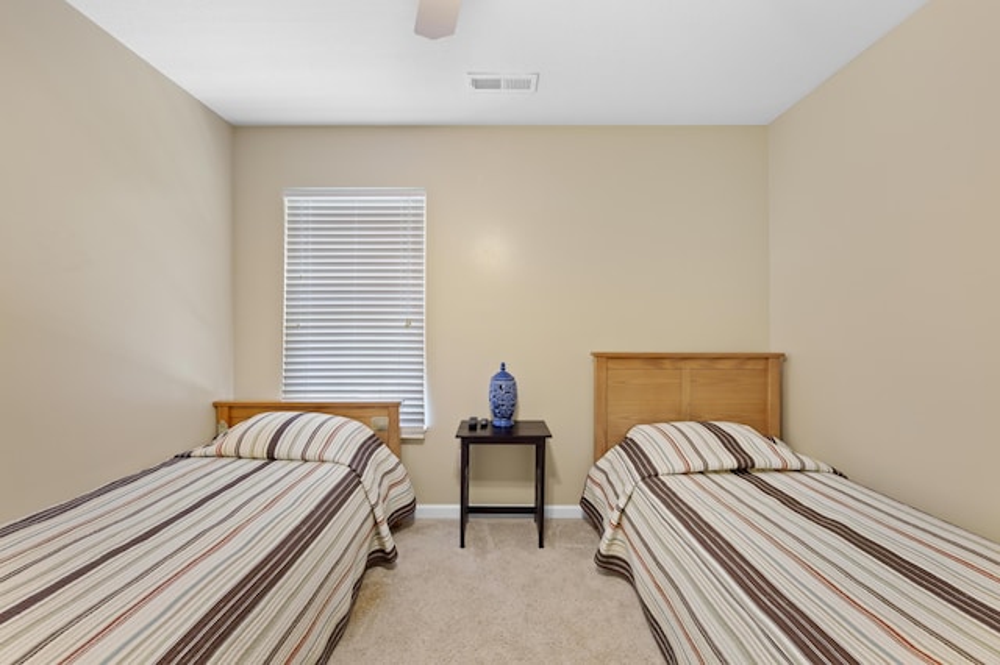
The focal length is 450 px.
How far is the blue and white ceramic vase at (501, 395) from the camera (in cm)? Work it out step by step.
Edge pixels: (502, 362), (502, 428)
Real size ≈ 39.8 cm
Size in pixels = 428 - 362 = 66 px
Depth = focal length × real size / size in pixels = 450 × 39.8 / 66 = 271.4 cm
